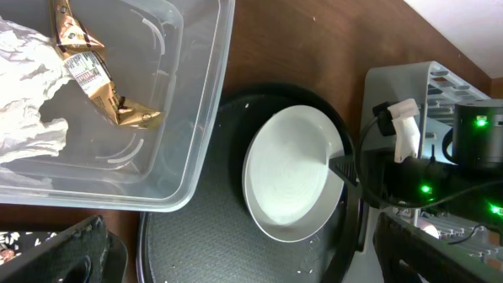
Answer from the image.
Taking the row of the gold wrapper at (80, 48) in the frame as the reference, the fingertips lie below it.
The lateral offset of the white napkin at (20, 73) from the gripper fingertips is 16.6 cm left.
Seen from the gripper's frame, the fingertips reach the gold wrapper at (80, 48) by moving 12.9 cm left, 3.7 cm up and 15.3 cm forward.
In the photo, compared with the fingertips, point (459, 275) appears lower.
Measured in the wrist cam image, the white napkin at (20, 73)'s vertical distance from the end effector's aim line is 2.2 cm up.
